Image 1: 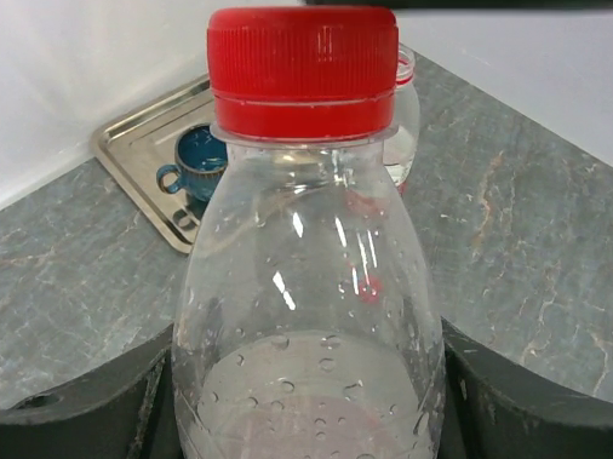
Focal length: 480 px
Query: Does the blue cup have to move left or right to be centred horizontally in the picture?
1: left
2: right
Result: 2: right
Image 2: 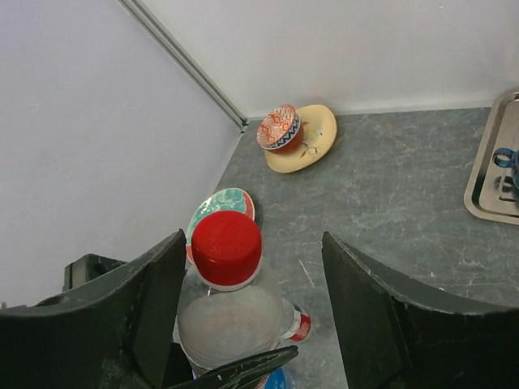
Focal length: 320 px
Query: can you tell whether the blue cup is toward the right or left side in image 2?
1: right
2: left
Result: 1: right
